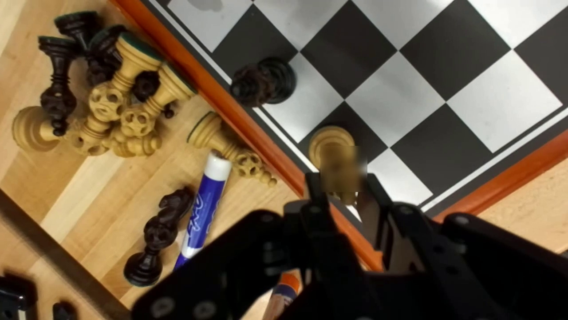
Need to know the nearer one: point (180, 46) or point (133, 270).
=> Point (180, 46)
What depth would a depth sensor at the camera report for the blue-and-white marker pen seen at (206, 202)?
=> 0.244 metres
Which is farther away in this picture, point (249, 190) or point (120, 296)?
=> Point (120, 296)
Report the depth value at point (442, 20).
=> 0.172 metres
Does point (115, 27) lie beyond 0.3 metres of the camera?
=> Nope
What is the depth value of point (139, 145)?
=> 0.229 metres
